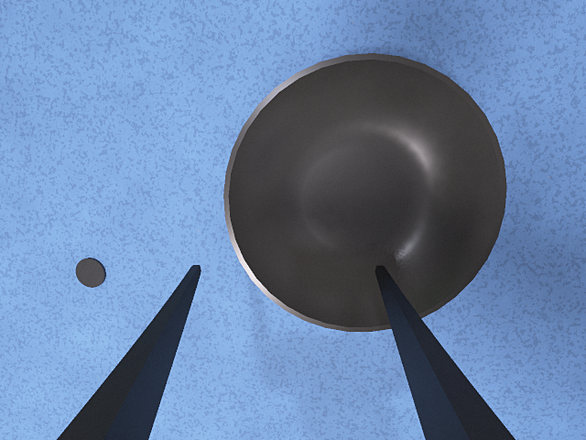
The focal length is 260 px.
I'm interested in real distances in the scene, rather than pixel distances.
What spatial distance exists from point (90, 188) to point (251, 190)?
121 mm

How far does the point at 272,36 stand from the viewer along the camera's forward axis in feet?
0.536

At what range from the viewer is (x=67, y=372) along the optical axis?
0.696 ft

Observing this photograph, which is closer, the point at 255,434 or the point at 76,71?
the point at 76,71

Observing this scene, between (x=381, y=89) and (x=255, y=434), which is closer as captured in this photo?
(x=381, y=89)

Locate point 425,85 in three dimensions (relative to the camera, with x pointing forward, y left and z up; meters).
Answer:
(0.140, -0.070, 0.071)

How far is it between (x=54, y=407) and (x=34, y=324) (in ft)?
0.244

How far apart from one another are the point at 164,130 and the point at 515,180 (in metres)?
0.229

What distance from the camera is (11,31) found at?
0.573 feet

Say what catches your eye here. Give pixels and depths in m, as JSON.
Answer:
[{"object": "bowl", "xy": [364, 190], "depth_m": 0.169}, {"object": "coin", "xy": [91, 272], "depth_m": 0.195}]

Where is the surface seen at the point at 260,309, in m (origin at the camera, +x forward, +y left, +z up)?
(0.191, 0.024, -0.065)

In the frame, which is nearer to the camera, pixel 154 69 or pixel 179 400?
pixel 154 69

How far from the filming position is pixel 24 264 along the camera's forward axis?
200 mm

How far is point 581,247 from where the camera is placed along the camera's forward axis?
0.169 metres

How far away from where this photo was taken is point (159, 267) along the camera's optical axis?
0.631ft

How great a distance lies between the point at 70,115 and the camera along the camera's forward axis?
180mm

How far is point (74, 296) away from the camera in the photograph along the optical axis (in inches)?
7.92

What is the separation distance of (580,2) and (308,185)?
0.184 m
